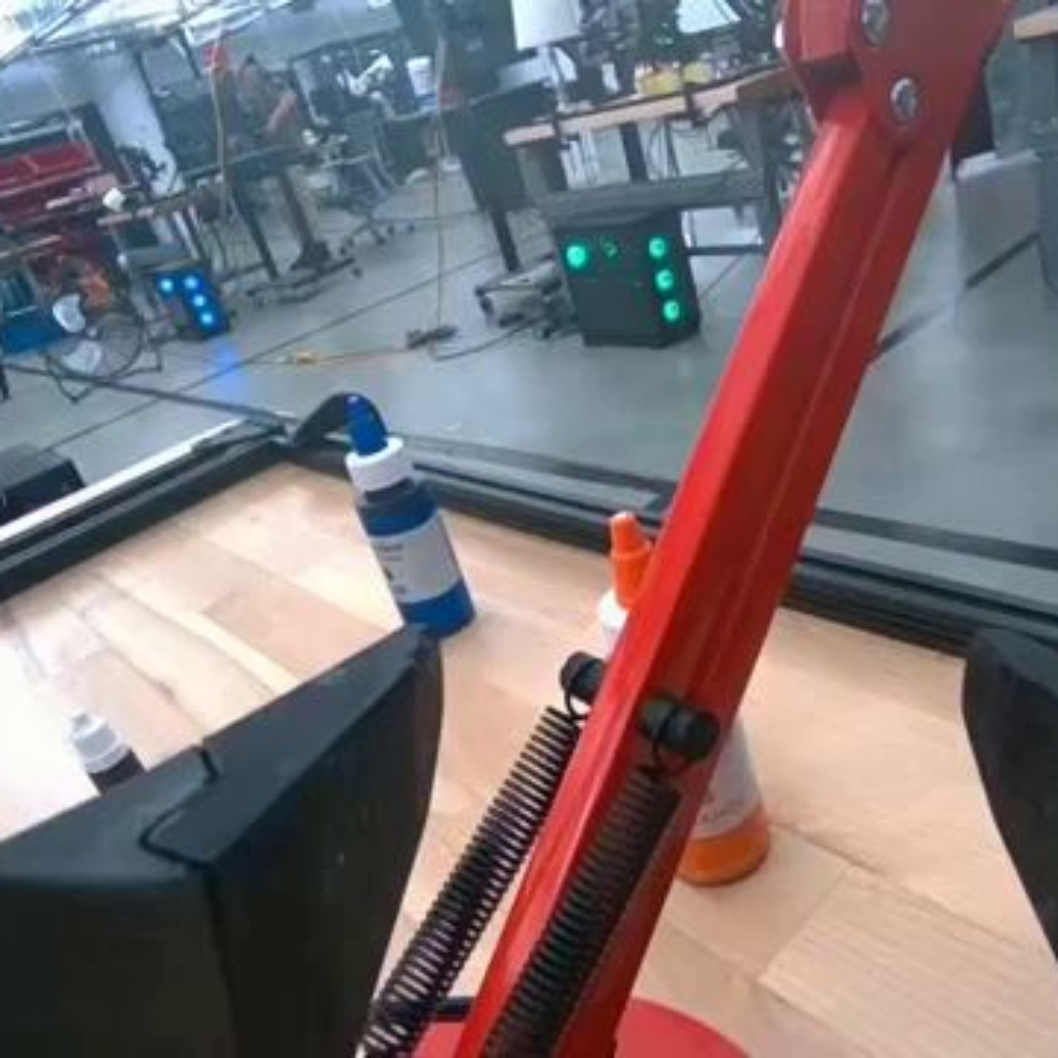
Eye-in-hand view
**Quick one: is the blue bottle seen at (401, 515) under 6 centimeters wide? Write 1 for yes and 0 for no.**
1

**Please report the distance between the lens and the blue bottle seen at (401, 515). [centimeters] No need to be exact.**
The camera is 43 centimeters from the blue bottle seen at (401, 515).

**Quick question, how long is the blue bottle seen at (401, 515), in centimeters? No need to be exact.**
Looks like 12 centimeters.

